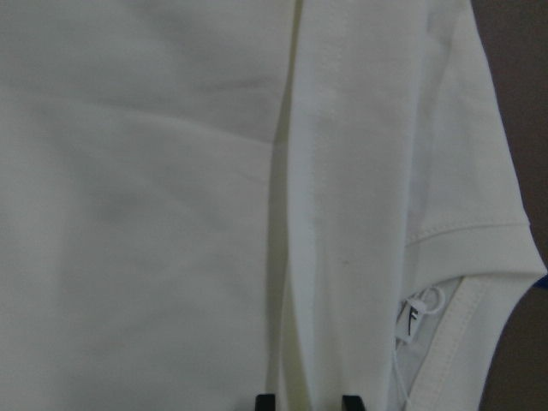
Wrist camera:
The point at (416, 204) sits 17 cm from the camera.
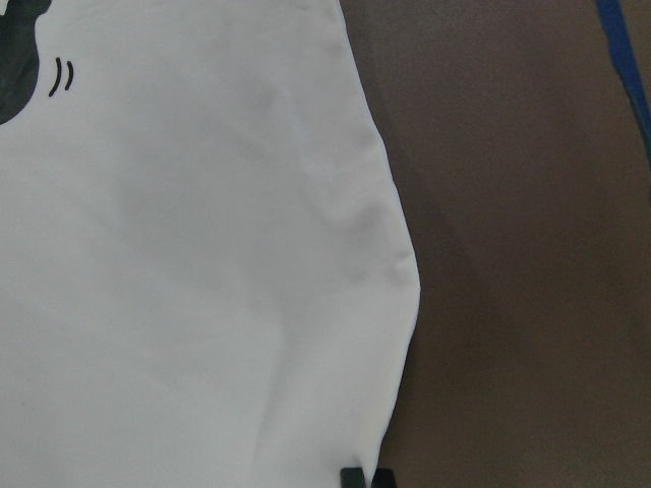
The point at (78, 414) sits 25 cm from the camera.
